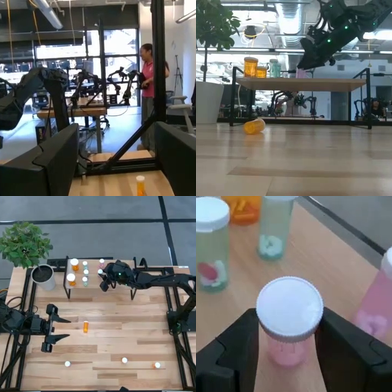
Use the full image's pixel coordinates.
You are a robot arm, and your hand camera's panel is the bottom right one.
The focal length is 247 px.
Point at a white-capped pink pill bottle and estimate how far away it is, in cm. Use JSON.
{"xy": [287, 325], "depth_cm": 8.6}
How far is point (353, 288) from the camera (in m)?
0.19
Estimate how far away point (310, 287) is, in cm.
9.6
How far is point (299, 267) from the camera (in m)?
0.20
